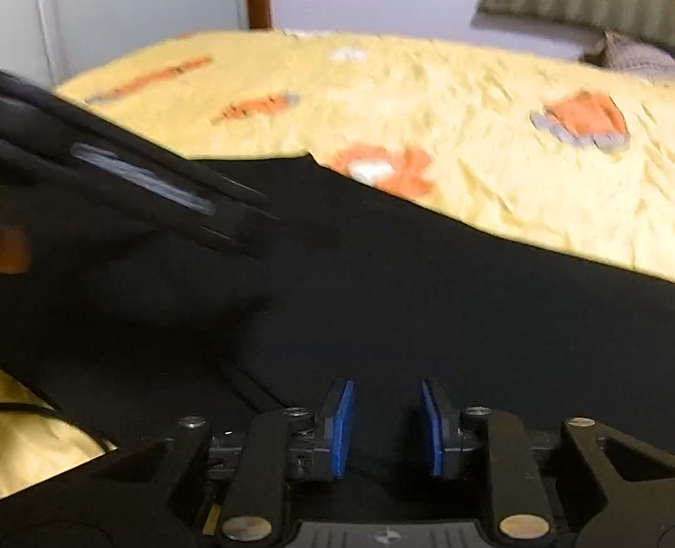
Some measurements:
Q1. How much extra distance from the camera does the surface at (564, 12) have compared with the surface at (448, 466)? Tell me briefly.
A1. 948 mm more distance.

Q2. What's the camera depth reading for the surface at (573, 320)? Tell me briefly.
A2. I'd say 167 mm.

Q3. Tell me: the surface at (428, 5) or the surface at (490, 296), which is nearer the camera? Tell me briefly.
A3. The surface at (490, 296) is closest.

